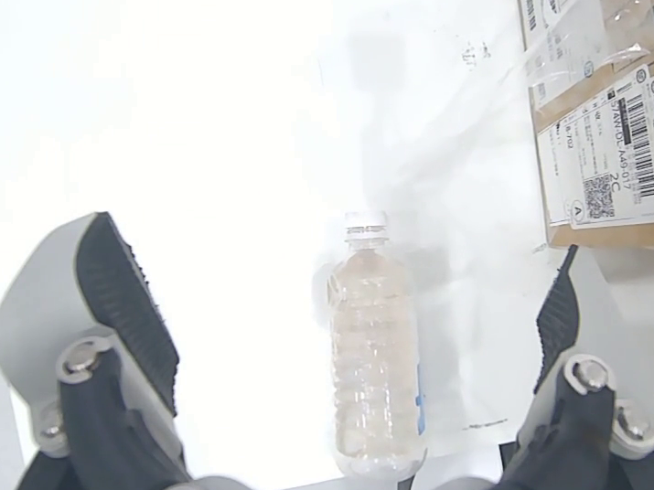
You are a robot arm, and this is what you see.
The real-world width of the bottle seen at (372, 309) is close to 56 millimetres.
The length of the bottle seen at (372, 309) is about 171 millimetres.
From where the picture was taken, the bottle seen at (372, 309) is about 285 millimetres away.
